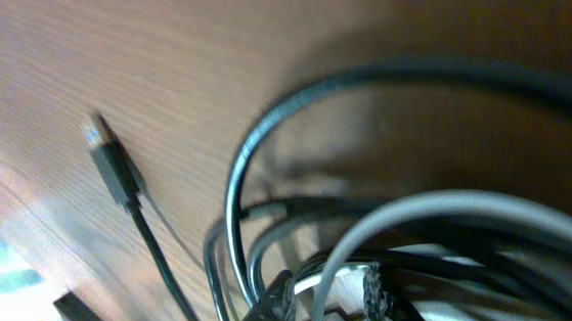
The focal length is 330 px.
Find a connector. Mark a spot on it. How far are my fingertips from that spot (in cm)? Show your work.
Where the fingertips would meet: at (323, 304), depth ≈ 9.5 cm
Connector: at (110, 157), depth ≈ 14.8 cm
Forward = object depth - fingertip depth = 14.8 - 9.5 = 5.3 cm
Right of the fingertips ≈ -9.6 cm
Down from the fingertips ≈ -4.6 cm
Distance = sqrt(forward^2 + right^2 + down^2) = sqrt(5.3^2 + (-9.6)^2 + (-4.6)^2) = 11.9 cm
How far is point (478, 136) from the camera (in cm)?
6.3
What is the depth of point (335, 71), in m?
0.07
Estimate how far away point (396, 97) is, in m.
0.07
